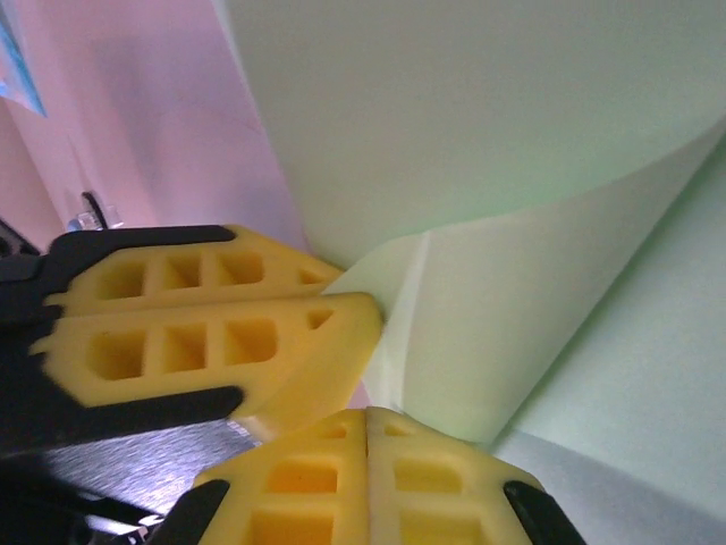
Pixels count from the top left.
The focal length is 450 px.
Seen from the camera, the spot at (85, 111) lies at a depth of 25.2cm.
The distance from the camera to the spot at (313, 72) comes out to 9.1cm.
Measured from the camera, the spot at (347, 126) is 9.0cm away.
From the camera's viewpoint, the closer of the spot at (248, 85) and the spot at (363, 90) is the spot at (363, 90).
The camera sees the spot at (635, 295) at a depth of 6.0cm.
